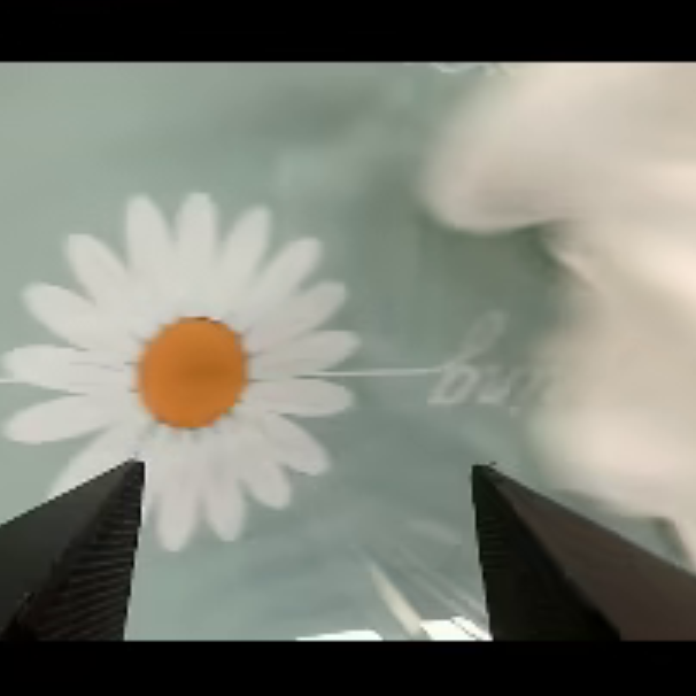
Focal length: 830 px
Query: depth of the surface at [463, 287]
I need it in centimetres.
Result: 31.5 cm, roughly.
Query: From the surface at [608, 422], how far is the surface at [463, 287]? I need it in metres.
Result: It's about 0.093 m.
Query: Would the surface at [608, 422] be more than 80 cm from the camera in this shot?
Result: No.
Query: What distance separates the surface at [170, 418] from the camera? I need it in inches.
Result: That's 10.8 in.
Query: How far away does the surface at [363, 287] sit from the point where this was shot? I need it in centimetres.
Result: Estimated at 29.8 cm.
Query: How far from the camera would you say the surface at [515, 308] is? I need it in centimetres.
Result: I'd estimate 32.6 cm.
